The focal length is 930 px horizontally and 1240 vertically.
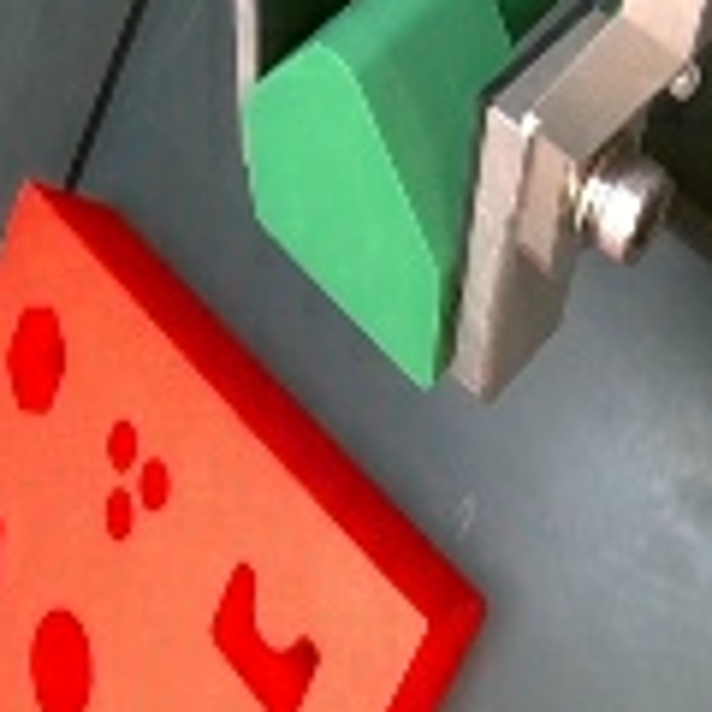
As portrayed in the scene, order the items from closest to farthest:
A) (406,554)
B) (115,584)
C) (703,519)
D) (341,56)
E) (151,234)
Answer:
(341,56) < (703,519) < (406,554) < (115,584) < (151,234)

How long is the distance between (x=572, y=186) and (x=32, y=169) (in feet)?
1.222

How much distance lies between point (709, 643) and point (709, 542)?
24mm

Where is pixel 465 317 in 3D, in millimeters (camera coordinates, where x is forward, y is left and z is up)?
(137, -16, 4)

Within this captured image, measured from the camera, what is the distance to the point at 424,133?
13.3 centimetres

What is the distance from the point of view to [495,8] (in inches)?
5.57

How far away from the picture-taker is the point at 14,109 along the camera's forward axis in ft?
1.404

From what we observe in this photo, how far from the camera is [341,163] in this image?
0.139 metres

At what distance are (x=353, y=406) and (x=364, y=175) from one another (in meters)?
0.230

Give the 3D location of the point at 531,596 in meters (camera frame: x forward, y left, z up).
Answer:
(0.322, -0.061, -0.063)

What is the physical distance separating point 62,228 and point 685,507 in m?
0.252

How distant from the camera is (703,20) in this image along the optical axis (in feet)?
0.358

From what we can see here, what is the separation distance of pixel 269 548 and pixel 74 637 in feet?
0.405

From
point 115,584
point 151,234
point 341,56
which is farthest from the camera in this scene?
point 151,234

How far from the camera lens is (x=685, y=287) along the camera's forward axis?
0.303 m

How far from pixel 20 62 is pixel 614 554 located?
303 millimetres

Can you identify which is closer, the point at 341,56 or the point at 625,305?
the point at 341,56

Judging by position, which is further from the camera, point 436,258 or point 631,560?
point 631,560

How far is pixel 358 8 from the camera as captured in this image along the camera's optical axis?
0.136 meters

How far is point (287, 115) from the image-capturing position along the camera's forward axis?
14.4 cm

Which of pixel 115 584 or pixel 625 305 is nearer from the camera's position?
pixel 625 305

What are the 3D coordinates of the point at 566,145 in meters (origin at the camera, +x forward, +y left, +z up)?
(0.112, -0.025, 0.019)

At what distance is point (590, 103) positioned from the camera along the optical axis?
0.374 feet
